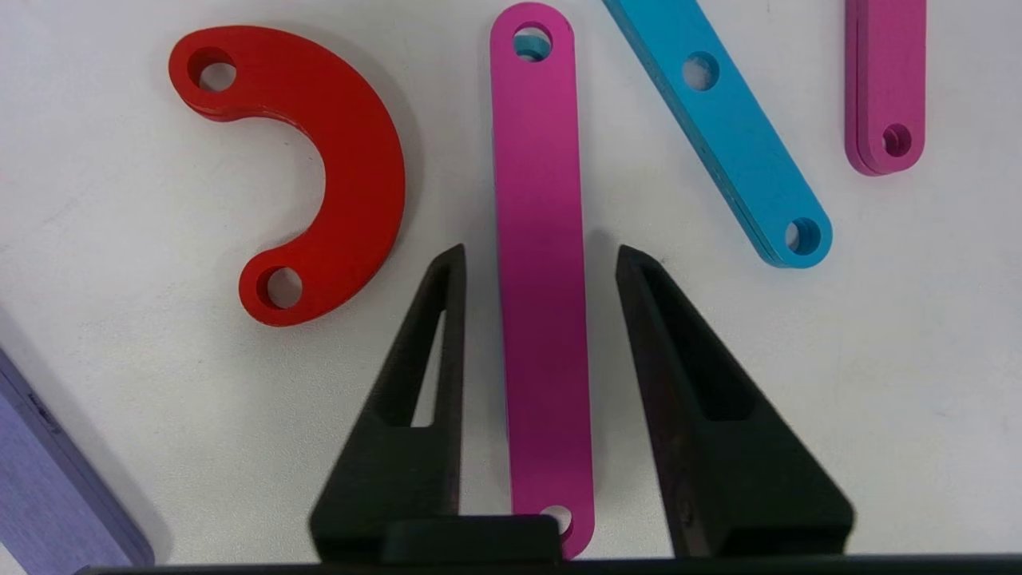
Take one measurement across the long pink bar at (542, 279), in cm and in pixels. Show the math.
Actual size: about 2.0 cm
Edge pixels: (499, 282), (584, 278)
Size in the image = sqrt((584 - 499)^2 + (282 - 278)^2) = 85 px
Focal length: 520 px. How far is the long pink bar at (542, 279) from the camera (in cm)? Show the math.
Depth = focal length * actual size / size in the image = 520 * 2.0 / 85 = 12.2 cm
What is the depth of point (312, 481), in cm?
12.4
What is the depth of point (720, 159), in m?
0.13
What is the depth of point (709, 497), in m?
0.07
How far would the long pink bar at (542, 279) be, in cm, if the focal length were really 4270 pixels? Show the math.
Depth = focal length * actual size / size in the image = 4270 * 2.0 / 85 = 100.5 cm
